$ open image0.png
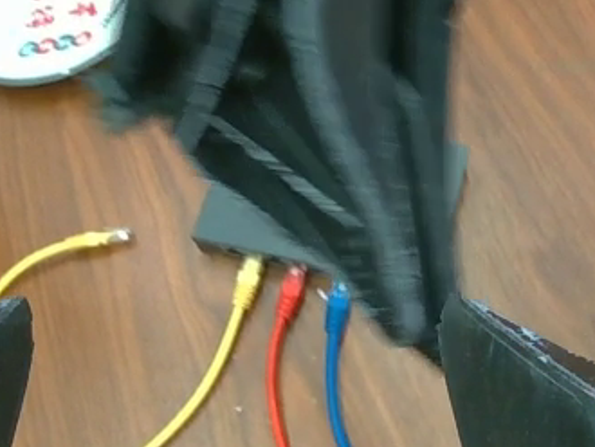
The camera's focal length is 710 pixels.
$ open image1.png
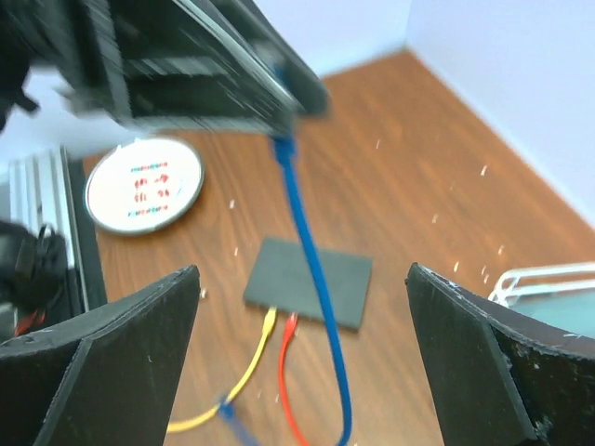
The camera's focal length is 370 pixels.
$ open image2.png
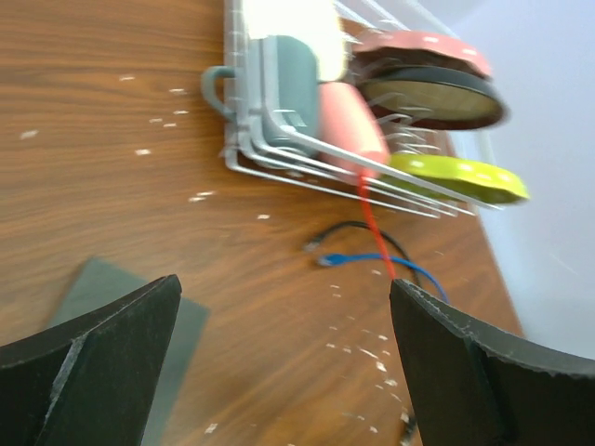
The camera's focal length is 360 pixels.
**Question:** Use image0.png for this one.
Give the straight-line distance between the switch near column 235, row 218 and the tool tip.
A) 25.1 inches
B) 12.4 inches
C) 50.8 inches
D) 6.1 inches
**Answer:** B)

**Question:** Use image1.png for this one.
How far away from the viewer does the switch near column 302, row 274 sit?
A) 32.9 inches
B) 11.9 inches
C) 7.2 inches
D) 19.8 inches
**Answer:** D)

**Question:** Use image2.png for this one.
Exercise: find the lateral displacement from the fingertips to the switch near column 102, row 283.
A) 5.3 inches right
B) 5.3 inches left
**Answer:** B)

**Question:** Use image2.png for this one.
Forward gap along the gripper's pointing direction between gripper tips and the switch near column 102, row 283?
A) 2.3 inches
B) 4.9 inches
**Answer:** A)

